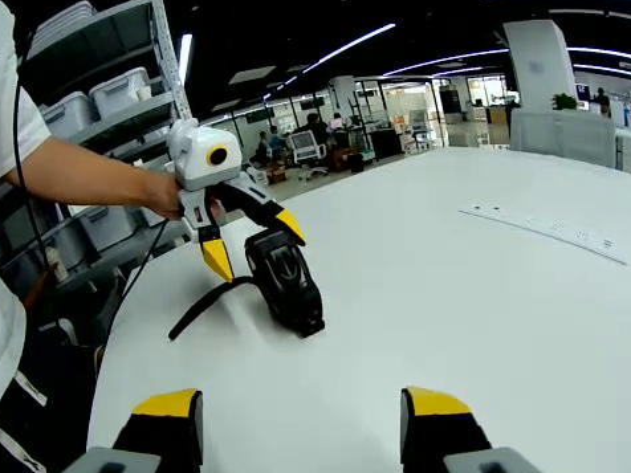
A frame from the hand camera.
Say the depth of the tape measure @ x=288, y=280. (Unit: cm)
Looks like 24.5 centimeters.
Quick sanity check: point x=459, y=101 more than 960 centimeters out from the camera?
no
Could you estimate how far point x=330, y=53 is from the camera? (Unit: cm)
Its depth is about 449.5 centimeters.
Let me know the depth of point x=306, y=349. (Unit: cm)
Close to 22.6 centimeters.
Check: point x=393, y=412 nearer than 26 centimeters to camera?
yes
